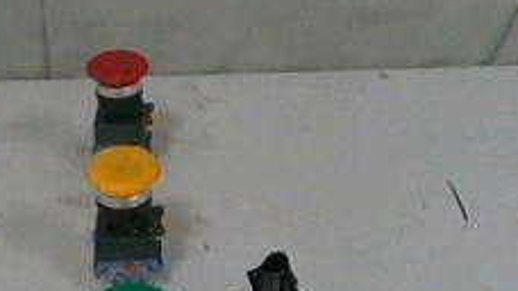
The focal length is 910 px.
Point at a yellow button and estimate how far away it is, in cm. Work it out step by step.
Pixel: (123, 169)
Edge pixels: (87, 172), (157, 172)
Size in the image = 157 - 87 = 70 px
Physical size ≈ 3.5 cm
Depth = focal length · physical size / size in the image = 910 · 3.5 / 70 = 45.5 cm
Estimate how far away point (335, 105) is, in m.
0.645
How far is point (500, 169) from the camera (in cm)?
57.4
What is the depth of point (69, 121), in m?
0.639
